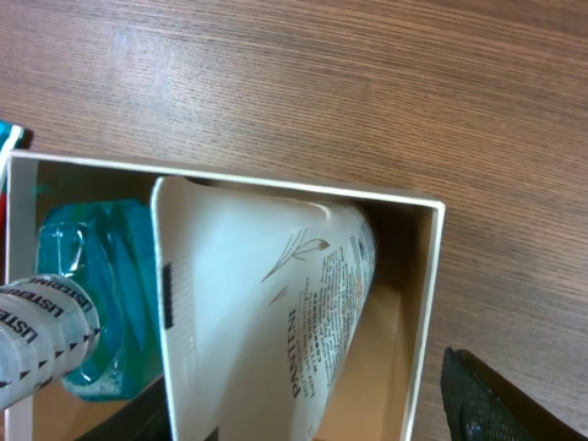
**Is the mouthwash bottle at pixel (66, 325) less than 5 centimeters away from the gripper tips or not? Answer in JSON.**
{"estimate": false}

